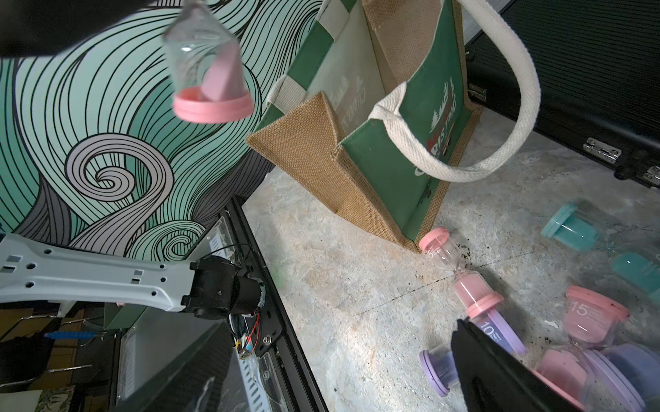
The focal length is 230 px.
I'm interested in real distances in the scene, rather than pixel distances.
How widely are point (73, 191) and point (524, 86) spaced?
2.513 feet

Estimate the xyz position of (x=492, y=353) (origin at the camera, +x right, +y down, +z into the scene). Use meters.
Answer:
(0.049, 0.044, 0.072)

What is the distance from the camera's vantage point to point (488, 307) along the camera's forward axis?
0.252m

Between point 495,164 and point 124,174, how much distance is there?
68.5 cm

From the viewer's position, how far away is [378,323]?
344 millimetres

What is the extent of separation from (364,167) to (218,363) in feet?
0.539

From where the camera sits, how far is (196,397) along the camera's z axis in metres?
0.081

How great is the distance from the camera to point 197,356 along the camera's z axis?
0.079 meters

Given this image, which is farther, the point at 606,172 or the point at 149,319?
the point at 149,319

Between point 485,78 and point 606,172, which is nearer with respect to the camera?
point 606,172

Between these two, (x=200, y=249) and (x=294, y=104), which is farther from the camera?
(x=200, y=249)

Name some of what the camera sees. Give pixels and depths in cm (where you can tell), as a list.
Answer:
- canvas bag (392, 160): 23.3 cm
- pink hourglass (211, 89)

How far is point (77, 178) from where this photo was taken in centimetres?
47.6

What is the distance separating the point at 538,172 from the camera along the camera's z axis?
0.311m

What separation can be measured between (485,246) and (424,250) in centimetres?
8.0

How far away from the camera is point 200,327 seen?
527 mm

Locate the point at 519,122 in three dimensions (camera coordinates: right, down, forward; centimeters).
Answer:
(15.2, -6.3, 19.2)

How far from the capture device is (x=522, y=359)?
10.07 inches
